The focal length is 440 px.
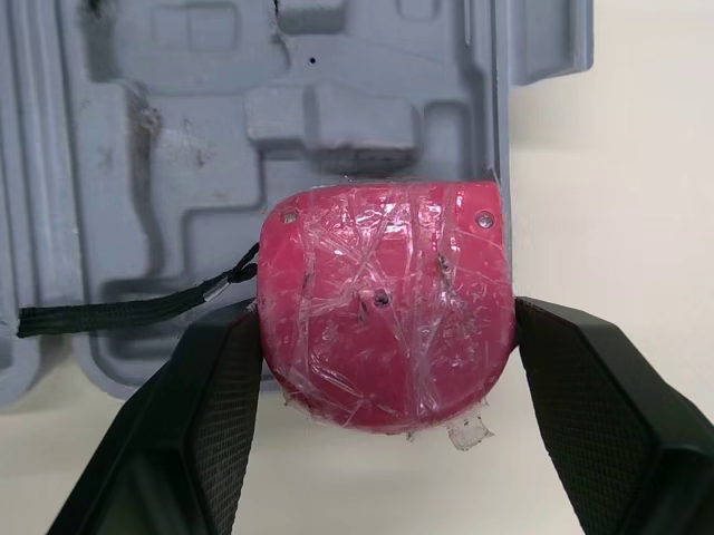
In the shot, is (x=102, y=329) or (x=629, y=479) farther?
(x=102, y=329)

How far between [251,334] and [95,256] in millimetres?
57

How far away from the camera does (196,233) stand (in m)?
0.125

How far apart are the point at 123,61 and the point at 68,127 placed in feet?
0.079

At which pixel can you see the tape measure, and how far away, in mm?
[384,317], 91 mm

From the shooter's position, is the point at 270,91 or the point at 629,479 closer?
the point at 629,479

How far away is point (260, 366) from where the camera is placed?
96 millimetres

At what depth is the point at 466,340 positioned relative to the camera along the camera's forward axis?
91 millimetres

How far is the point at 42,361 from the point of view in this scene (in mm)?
113

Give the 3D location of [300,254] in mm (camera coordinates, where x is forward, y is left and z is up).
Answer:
(95, 12, 3)

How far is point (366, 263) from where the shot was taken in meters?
0.094

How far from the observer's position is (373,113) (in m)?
0.121

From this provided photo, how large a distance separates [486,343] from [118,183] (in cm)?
10.2

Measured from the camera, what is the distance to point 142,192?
12.0 cm

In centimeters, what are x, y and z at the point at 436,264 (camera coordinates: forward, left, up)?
(9.4, -1.7, 0.1)

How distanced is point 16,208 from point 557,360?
13.3 centimetres

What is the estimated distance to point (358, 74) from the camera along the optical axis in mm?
127

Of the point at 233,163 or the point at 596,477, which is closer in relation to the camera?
the point at 596,477
